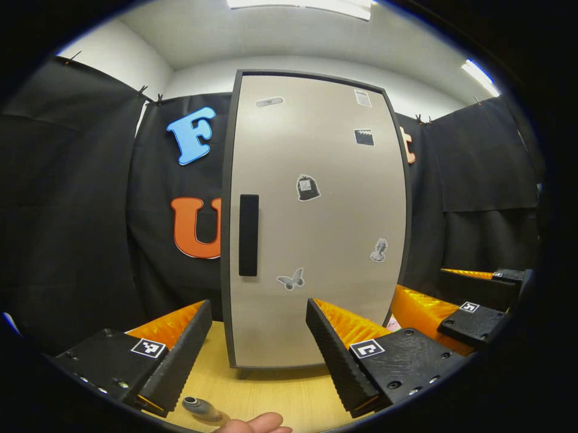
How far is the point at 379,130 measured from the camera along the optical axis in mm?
336

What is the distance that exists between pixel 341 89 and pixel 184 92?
95.8cm

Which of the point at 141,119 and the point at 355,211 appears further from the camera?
the point at 141,119

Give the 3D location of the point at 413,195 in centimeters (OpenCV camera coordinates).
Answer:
(67.0, -12.9, 86.5)

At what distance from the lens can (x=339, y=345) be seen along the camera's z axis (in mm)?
81

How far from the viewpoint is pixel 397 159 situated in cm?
34.0

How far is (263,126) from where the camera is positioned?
305 millimetres

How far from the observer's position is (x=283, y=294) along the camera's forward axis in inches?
12.10

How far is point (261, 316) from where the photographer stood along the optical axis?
0.30 metres

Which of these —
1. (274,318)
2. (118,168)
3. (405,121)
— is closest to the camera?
(274,318)

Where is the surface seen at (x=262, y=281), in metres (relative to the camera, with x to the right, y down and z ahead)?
(-0.042, 0.124, 0.301)

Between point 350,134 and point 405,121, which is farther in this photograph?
point 405,121

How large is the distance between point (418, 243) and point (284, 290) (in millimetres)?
880

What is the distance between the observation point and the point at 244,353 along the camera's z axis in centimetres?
30.4

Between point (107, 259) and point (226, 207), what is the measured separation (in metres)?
0.72

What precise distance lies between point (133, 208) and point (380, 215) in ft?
3.02

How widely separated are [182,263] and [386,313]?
0.76m

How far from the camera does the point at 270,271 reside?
0.30 meters

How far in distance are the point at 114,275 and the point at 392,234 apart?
3.260 ft

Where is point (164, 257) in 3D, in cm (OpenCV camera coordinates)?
(-53.5, 20.5, 68.9)

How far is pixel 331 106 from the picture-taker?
32.4 cm

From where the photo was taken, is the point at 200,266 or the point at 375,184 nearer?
the point at 375,184

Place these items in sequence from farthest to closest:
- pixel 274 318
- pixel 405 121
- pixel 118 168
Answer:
pixel 405 121 > pixel 118 168 > pixel 274 318
